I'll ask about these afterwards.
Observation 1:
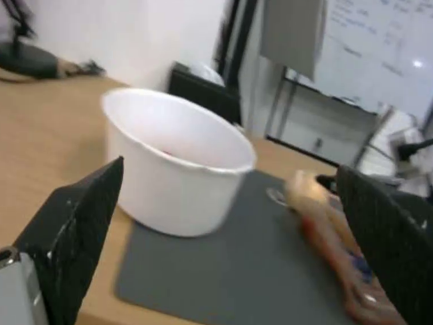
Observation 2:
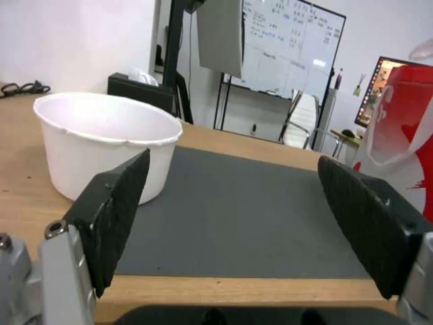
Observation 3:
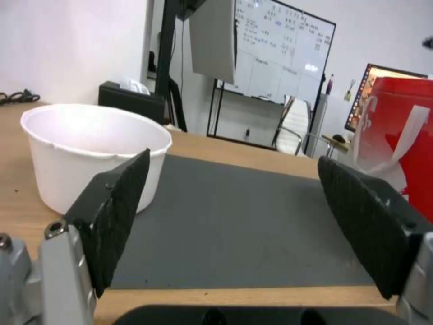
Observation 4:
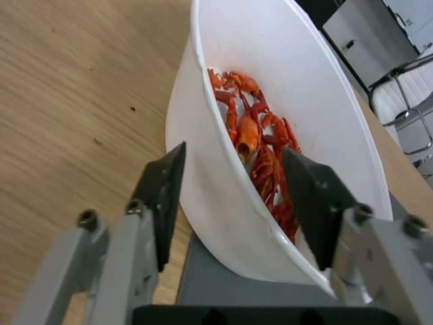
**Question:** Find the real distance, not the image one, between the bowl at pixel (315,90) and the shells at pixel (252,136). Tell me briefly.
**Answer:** About 95 mm apart.

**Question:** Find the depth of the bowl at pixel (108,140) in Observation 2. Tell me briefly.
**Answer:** It's 280 mm away.

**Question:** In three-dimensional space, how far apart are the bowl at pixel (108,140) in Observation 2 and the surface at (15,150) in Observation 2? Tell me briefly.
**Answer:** That's roughly 263 mm.

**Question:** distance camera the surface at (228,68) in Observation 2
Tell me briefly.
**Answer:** Estimated at 1867 mm.

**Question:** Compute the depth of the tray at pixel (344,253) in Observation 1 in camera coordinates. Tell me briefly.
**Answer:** Roughly 419 mm from the viewpoint.

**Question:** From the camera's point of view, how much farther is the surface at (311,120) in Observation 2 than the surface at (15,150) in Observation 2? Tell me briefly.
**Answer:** by 2338 mm

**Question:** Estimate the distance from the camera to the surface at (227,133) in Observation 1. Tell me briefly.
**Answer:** About 505 mm from the camera.

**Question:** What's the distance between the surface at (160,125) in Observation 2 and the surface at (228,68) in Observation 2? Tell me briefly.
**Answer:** The distance is about 1535 mm.

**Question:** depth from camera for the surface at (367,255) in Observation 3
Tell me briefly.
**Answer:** Its depth is about 89 mm.

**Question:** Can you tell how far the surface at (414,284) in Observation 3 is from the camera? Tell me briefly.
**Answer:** Roughly 70 mm from the viewpoint.

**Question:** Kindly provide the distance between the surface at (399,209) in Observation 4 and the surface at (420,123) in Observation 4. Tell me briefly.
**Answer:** About 3062 mm apart.

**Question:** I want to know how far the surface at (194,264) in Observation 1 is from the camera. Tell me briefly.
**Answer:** Its depth is about 354 mm.

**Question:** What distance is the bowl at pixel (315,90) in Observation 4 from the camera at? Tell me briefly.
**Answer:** About 258 mm.

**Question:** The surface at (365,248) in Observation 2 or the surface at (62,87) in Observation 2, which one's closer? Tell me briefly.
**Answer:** The surface at (365,248) in Observation 2 is nearer the lens.

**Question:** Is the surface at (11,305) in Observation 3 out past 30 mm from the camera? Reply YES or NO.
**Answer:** YES.

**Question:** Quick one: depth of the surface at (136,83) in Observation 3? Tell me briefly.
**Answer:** 724 mm, roughly.

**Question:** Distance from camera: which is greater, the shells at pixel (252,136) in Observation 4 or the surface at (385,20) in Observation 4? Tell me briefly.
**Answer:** The surface at (385,20) in Observation 4 is the farther one.

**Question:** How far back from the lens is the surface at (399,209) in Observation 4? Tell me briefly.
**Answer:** About 512 mm from the camera.

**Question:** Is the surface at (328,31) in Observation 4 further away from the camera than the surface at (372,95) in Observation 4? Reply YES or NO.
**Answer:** YES.

